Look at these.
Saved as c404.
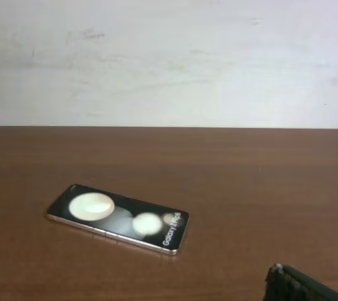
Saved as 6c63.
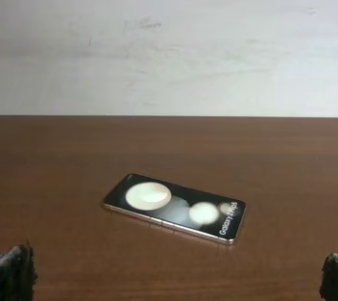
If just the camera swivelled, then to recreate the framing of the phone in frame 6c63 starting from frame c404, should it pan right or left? Left
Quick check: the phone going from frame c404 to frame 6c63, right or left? Right
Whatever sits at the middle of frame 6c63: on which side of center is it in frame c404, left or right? Left
